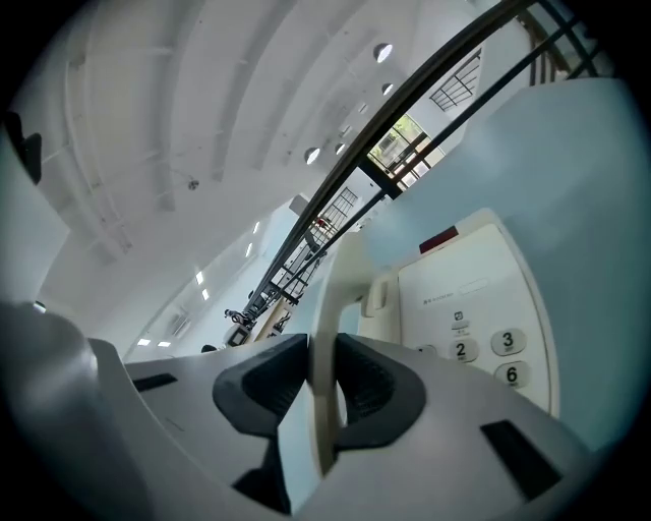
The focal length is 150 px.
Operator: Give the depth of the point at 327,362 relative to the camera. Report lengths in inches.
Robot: 3.5 inches
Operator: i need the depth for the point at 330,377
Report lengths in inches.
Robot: 3.4 inches
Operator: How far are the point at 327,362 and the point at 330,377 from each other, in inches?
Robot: 0.4 inches
